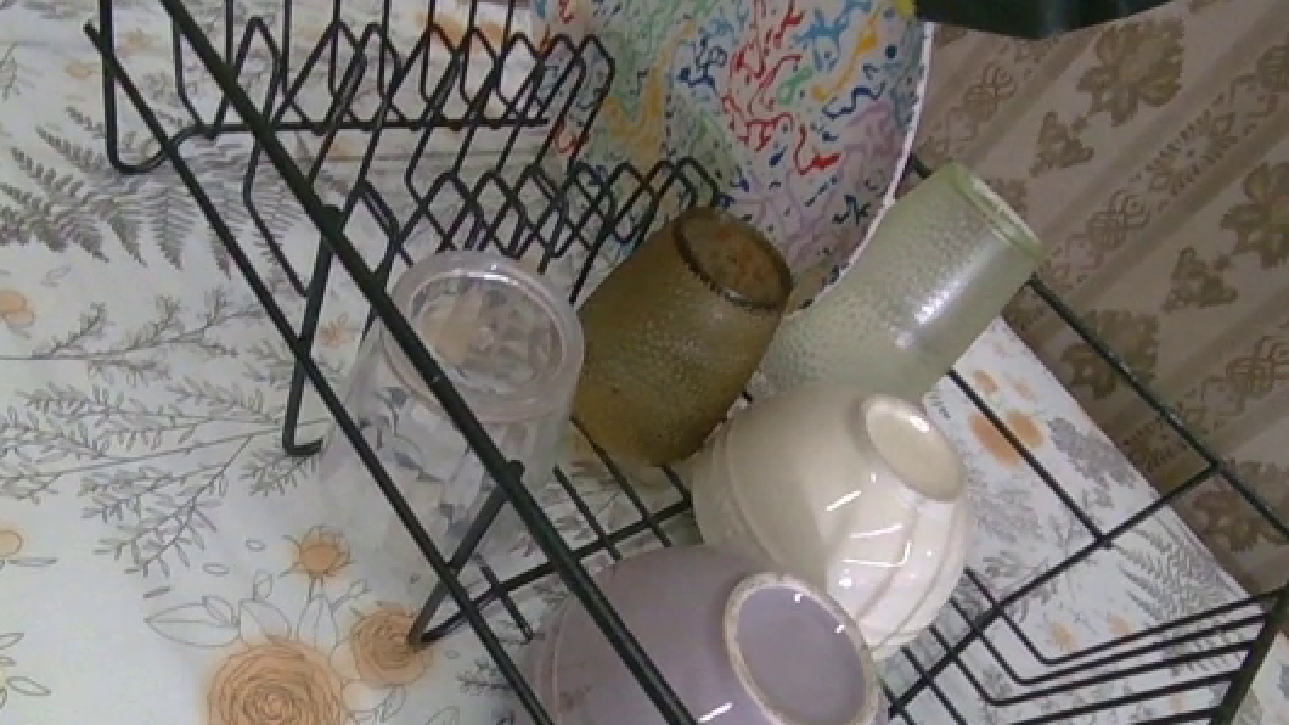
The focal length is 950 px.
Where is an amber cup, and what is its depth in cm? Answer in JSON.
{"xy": [677, 336], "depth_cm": 33.0}
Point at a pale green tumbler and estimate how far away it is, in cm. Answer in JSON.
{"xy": [896, 305], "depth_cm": 39.9}
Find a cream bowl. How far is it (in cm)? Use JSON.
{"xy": [835, 512], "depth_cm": 32.9}
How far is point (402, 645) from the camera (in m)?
0.31
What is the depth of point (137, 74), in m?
0.41
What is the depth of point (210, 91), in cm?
42.6
